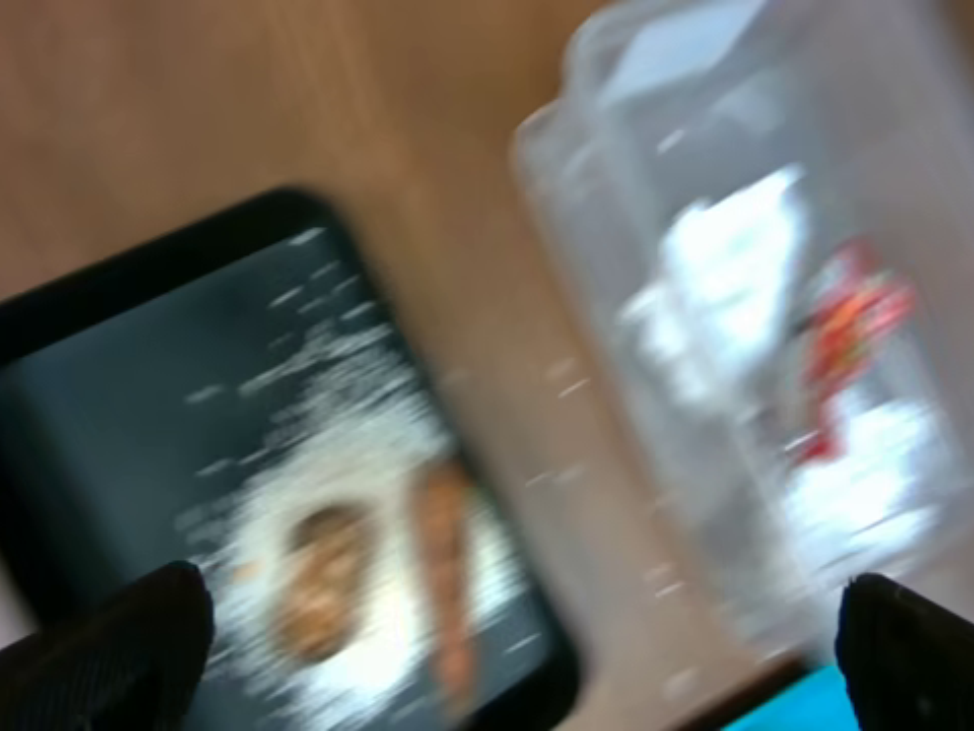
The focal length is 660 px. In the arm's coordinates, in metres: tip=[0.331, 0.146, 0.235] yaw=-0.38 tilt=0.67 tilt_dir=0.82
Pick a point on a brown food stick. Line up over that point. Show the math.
Brown food stick: at (447, 486)
Going straight down, the gripper lands at: (389, 510)
Error right in the picture ≈ 0.027 m
Error up in the picture ≈ 0.012 m
Picture right, in the arm's axes = (cos(yaw), sin(yaw)) = (cos(-0.38), sin(-0.38)) = (0.929, -0.371)
Picture up, in the arm's axes = (-sin(yaw), cos(yaw)) = (0.371, 0.929)
Move = error right · picture right + error up · picture up = 0.027 · (0.929, -0.371) + 0.012 · (0.371, 0.929) = (0.030, 0.001) m
New position = tip + move = (0.331, 0.146) + (0.030, 0.001) = (0.361, 0.147) m
Distance to move = √(0.030² + 0.001²) = 0.030 m
Lined up already (within 0.02 m)? 0.030 ≥ 0.02, so no
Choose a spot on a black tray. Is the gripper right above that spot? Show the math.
Black tray: at (53, 384)
Going straight down, the gripper lands at: (389, 510)
Error right in the picture ≈ -0.149 m
Error up in the picture ≈ 0.055 m
Picture right, in the arm's axes = (cos(yaw), sin(yaw)) = (cos(-0.38), sin(-0.38)) = (0.929, -0.371)
Picture up, in the arm's axes = (-sin(yaw), cos(yaw)) = (0.371, 0.929)
Move = error right · picture right + error up · picture up = -0.149 · (0.929, -0.371) + 0.055 · (0.371, 0.929) = (-0.118, 0.106) m
New position = tip + move = (0.331, 0.146) + (-0.118, 0.106) = (0.213, 0.252) m
Distance to move = √((-0.118)² + 0.106²) = 0.159 m
Lined up (within 0.02 m)? 0.159 ≥ 0.02, so no
